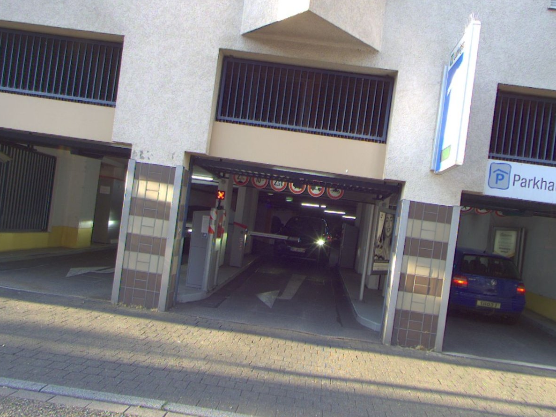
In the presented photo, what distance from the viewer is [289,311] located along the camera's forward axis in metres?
8.10

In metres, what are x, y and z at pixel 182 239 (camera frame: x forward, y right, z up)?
(7.06, -1.44, -0.46)

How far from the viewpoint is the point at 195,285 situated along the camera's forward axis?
27.5ft

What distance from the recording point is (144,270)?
6.75 m

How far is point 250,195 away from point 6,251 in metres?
7.45

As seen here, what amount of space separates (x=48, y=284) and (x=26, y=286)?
1.35ft

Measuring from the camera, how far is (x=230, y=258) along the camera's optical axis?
472 inches

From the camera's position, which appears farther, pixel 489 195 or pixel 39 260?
pixel 39 260

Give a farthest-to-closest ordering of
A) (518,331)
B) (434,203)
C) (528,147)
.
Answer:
(518,331)
(528,147)
(434,203)

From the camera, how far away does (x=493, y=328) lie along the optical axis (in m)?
8.89

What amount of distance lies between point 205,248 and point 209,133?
7.71 ft

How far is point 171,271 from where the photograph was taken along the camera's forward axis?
6.73 m

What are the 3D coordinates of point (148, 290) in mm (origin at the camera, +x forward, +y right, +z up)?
(6700, -1866, -1141)

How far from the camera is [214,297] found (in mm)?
8389

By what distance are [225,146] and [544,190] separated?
15.2 ft

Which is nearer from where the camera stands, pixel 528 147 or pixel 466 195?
pixel 466 195

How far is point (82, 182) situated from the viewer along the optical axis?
11.9 meters

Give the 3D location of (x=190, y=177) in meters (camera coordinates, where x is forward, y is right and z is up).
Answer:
(7.06, -1.32, 0.44)

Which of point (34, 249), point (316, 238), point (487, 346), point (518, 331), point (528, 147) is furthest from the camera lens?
point (316, 238)

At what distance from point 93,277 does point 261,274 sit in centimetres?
461

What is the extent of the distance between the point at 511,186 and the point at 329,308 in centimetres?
396

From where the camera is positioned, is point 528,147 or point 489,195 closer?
point 489,195

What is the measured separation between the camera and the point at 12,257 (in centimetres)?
931
